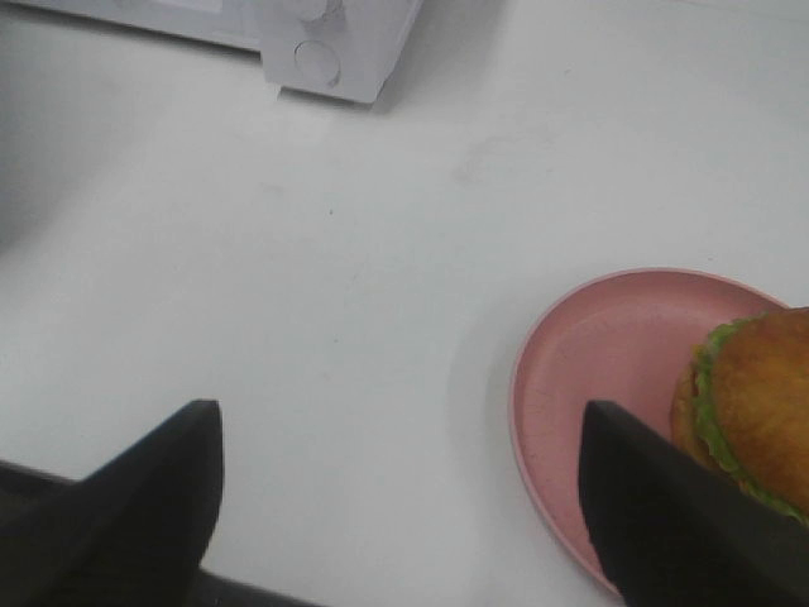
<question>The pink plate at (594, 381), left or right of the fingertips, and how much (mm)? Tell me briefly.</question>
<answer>116 millimeters to the right, more or less.</answer>
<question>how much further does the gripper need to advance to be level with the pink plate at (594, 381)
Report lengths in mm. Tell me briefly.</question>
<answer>Approximately 222 millimeters.</answer>
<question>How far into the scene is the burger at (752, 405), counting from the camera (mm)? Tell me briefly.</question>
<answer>265 millimeters from the camera.</answer>
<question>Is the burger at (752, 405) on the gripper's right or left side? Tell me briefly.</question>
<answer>Right, as far as I can tell.</answer>
